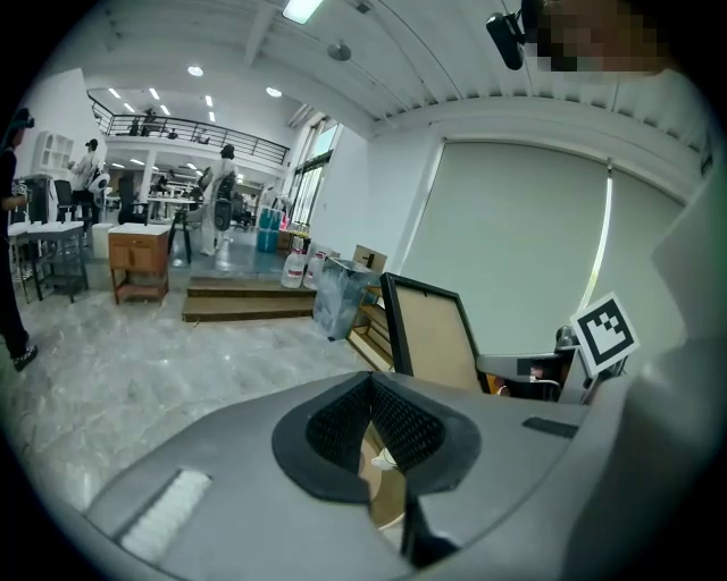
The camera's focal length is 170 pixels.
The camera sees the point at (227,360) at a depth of 1.05 m.
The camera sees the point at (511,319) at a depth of 1.17 m.
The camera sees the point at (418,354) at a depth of 0.17 m.
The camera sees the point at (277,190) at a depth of 5.97 m.
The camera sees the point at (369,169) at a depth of 2.19 m.
